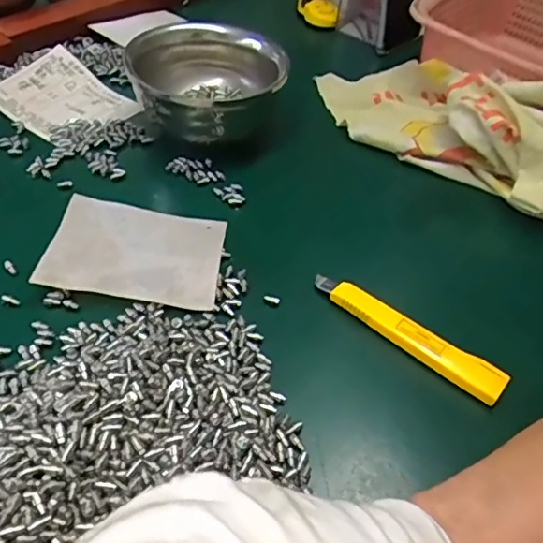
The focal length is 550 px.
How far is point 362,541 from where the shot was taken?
184 mm

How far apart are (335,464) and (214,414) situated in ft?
0.219

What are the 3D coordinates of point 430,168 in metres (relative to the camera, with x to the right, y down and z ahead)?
(0.134, -0.087, 0.462)

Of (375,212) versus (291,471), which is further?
(375,212)

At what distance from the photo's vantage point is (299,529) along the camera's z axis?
17.4 centimetres

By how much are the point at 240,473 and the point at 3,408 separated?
124 millimetres

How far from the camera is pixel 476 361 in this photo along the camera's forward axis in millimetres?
319

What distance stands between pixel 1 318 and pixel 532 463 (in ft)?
0.954

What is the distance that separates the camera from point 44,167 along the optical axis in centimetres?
42.0

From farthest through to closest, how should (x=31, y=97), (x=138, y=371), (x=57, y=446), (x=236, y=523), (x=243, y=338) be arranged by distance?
(x=31, y=97)
(x=243, y=338)
(x=138, y=371)
(x=57, y=446)
(x=236, y=523)

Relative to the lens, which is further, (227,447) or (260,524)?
(227,447)

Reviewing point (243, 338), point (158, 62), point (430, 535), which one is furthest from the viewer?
point (158, 62)

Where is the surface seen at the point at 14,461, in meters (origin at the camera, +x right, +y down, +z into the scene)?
(-0.117, 0.086, 0.249)

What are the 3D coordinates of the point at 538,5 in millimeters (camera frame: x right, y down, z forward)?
(292, -291, 597)

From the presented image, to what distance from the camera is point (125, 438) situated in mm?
265

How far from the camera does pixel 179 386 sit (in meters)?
0.287

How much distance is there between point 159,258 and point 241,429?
133 mm

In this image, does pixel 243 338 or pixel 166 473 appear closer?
pixel 166 473

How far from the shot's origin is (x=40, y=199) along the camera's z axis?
0.397 metres

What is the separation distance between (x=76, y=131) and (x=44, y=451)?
287mm

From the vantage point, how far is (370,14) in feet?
2.147

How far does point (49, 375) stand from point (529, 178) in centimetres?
35.5

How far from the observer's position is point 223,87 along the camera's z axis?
1.585 feet
